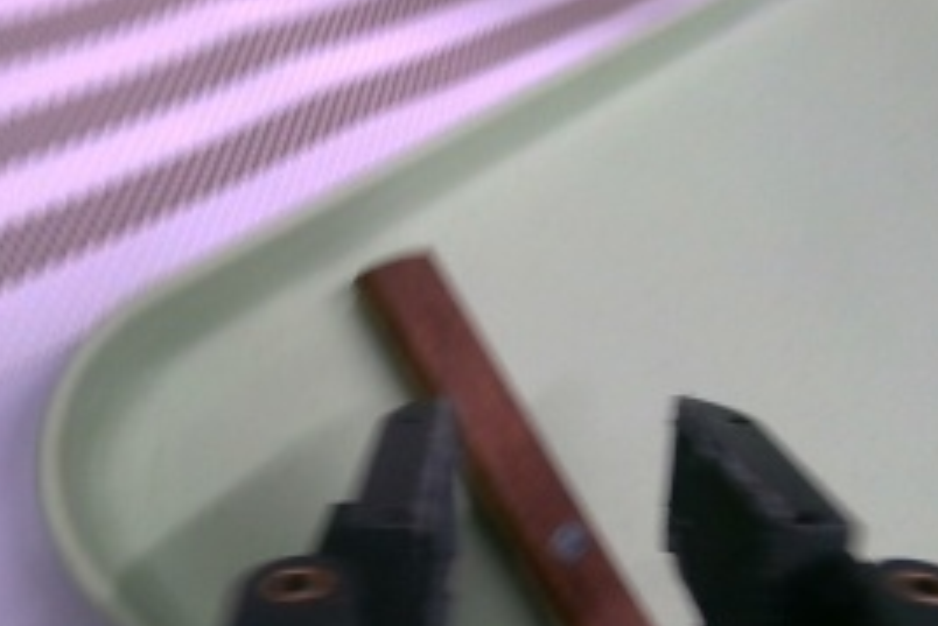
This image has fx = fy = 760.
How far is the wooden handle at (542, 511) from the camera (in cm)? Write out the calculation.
Actual size: about 1.2 cm
Endpoints: (507, 533), (567, 497)
Size in pixels = sqrt((567 - 507)^2 + (533 - 497)^2) = 70 px
Distance = focal length * actual size / size in pixels = 760 * 1.2 / 70 = 13.0 cm
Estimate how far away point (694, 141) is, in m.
0.204
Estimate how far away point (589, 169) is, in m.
0.185
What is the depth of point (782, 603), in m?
0.074
